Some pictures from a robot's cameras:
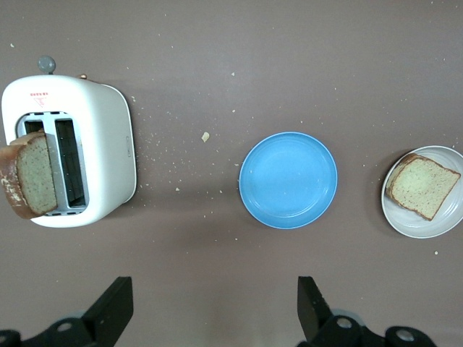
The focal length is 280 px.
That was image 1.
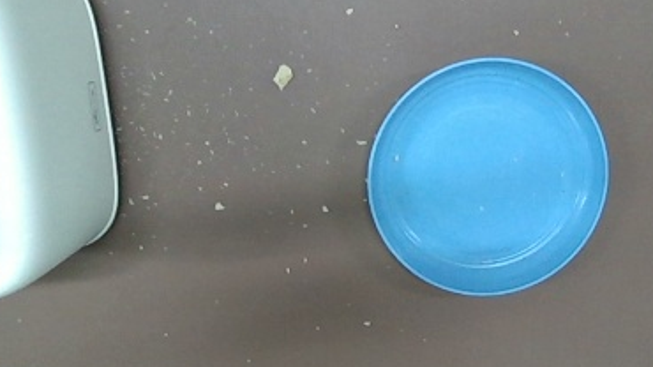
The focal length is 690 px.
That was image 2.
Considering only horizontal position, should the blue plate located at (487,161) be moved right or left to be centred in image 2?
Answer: left
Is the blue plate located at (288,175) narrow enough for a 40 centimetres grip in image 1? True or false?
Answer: true
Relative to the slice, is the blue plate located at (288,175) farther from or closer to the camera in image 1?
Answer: farther
